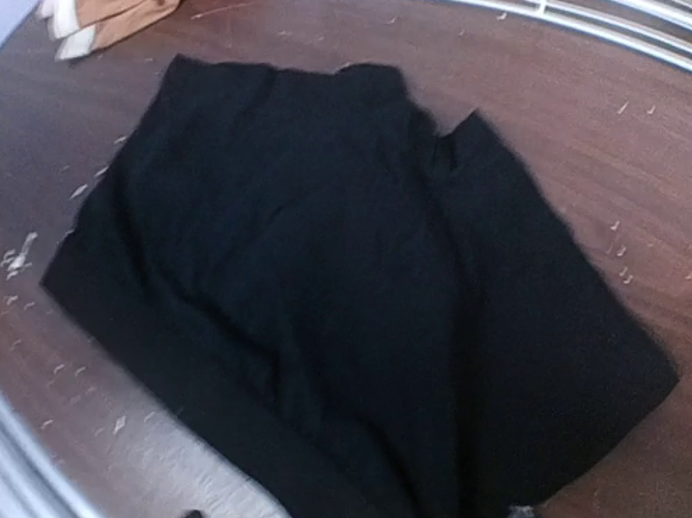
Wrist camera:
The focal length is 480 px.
Operator: I want to know how far the point at (x=146, y=159) is from the camera. Reply in plain English.
Robot: From the viewpoint of this photo, the point at (x=146, y=159) is 31.0 centimeters away.
Operator: please estimate depth for the point at (x=179, y=186)
Reply in plain English.
Robot: In camera coordinates, the point at (x=179, y=186) has a depth of 29.0 centimeters.
Operator: Give the depth of the point at (x=269, y=496) relative to the camera. Reply in plain English.
Robot: The camera sees the point at (x=269, y=496) at a depth of 21.3 centimeters.
Operator: Please report how much more distance separates the camera from the point at (x=119, y=168) than from the point at (x=127, y=383). Reply in plain English.
Robot: Relative to the point at (x=127, y=383), the point at (x=119, y=168) is further back by 6.1 centimeters.
Operator: How far is the point at (x=146, y=159) to the point at (x=269, y=496)? Reply in plain English.
Robot: The point at (x=269, y=496) lies at a distance from the point at (x=146, y=159) of about 23.5 centimeters.
